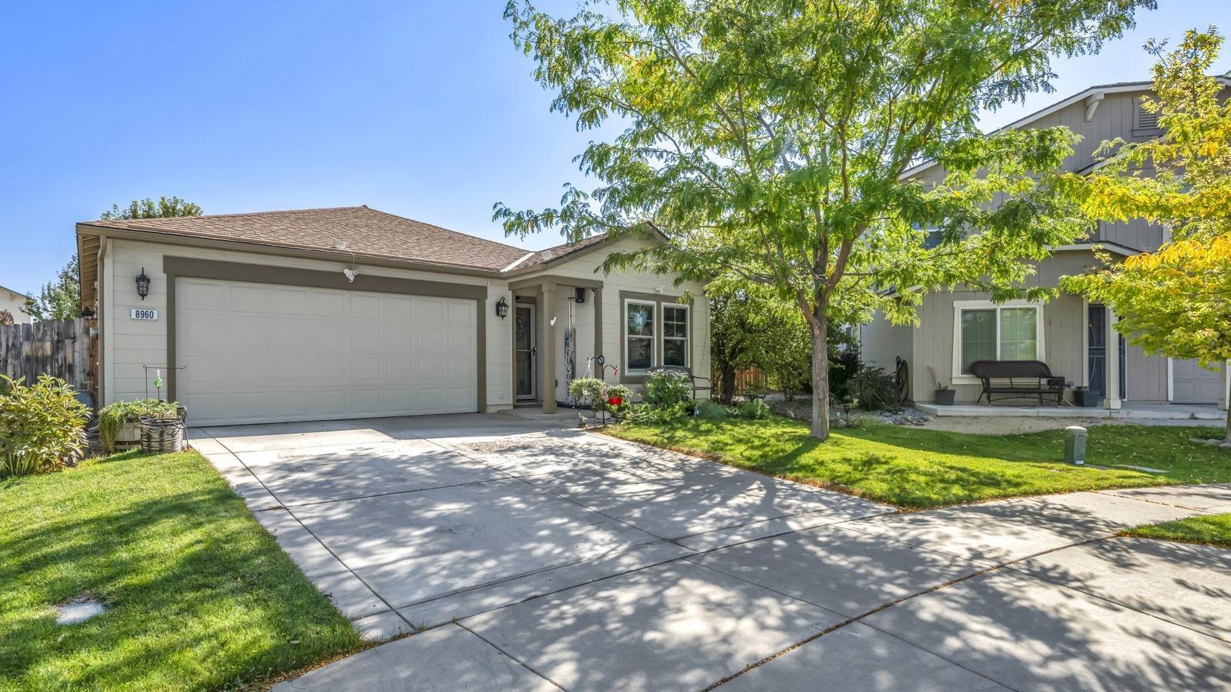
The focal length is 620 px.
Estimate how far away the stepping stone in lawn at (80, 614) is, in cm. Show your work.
Endpoints: (57, 616), (104, 608)
Actual size ≈ 24.1 cm
Size in the image = √((104 − 57)² + (616 − 608)²) = 48 px
Depth = focal length × actual size / size in the image = 620 × 24.1 / 48 = 311.3 cm
